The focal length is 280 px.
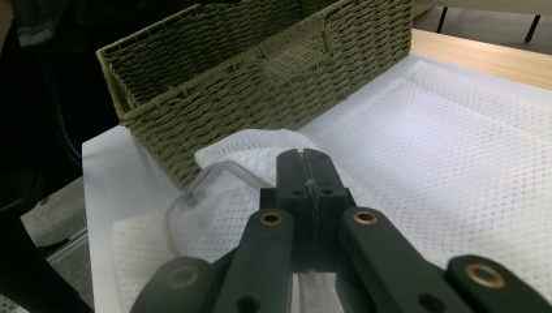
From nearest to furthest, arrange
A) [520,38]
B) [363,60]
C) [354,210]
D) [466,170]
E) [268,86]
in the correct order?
[354,210], [466,170], [268,86], [363,60], [520,38]

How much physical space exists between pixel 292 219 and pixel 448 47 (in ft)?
1.550

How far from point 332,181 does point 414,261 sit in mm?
37

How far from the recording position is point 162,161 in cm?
28.5

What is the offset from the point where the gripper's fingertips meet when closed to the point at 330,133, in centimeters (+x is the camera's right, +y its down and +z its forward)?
(5.7, -3.6, 22.5)

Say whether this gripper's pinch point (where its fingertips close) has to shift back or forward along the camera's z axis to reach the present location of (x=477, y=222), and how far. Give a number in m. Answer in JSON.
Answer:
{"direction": "forward", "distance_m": 0.109}

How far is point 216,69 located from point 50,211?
5.679ft

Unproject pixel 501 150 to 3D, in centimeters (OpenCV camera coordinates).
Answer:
(20.9, -0.6, 25.8)

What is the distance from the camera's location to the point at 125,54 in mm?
445

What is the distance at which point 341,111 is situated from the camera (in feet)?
1.183

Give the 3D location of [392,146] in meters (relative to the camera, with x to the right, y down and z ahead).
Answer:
(0.124, -0.011, 0.297)

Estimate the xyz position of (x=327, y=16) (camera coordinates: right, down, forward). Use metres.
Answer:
(0.058, -0.155, 0.309)

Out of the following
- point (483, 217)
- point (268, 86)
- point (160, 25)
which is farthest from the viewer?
point (160, 25)

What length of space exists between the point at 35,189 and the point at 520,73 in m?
0.625

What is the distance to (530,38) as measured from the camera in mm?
1440

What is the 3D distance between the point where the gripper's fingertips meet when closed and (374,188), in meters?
0.179

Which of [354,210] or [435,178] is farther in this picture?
[435,178]

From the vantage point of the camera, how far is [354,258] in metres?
0.064

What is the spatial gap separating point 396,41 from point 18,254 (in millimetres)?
603

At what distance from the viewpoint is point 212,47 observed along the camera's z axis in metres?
0.510

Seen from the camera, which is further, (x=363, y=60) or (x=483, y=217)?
(x=363, y=60)

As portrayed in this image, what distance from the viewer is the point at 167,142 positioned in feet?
0.915

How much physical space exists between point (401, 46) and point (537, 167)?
0.760ft

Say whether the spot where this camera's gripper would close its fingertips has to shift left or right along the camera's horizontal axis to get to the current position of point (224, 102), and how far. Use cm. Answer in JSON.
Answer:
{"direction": "left", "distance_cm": 6.1}

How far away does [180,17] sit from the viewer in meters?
0.462

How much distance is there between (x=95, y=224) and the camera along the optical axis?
1.100 ft

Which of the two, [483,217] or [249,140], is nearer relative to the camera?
[249,140]
